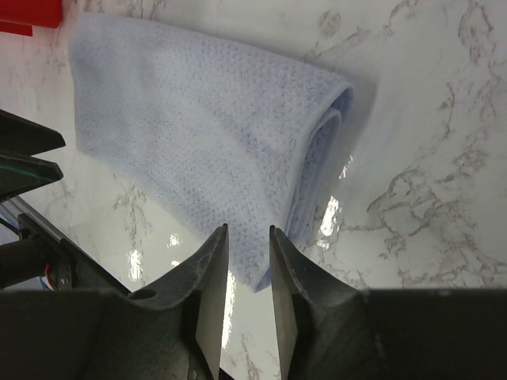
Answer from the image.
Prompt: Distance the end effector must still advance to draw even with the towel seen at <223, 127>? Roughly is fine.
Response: approximately 7 centimeters

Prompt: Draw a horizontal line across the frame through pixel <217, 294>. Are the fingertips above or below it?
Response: above

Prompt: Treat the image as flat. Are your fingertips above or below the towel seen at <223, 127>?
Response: below

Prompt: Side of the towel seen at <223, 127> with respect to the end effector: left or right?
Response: left

